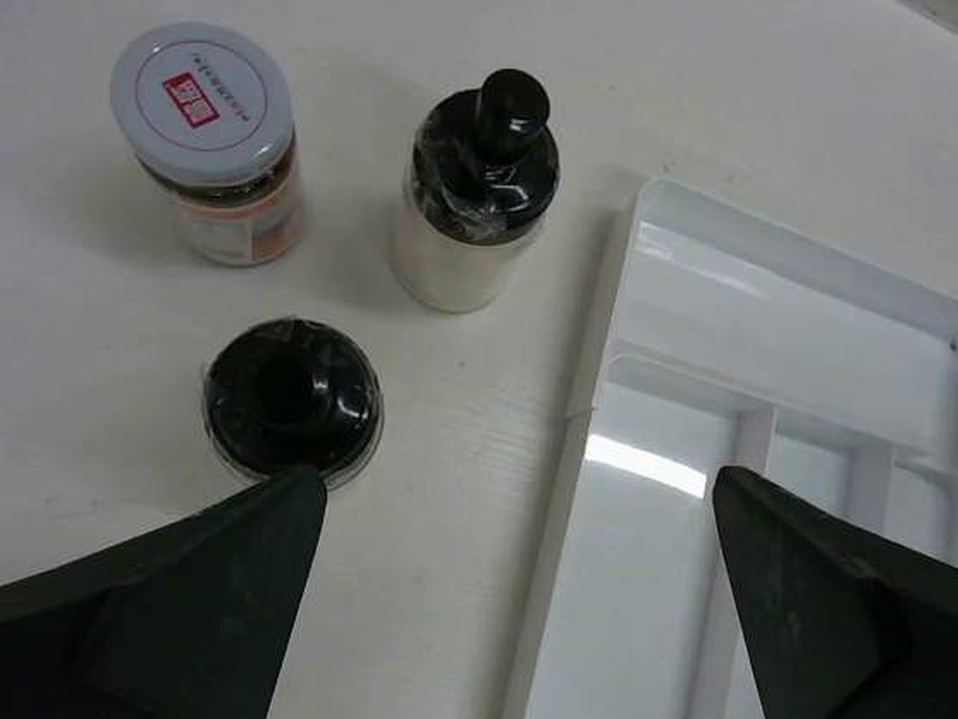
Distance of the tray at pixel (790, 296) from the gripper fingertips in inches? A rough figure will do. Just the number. 13
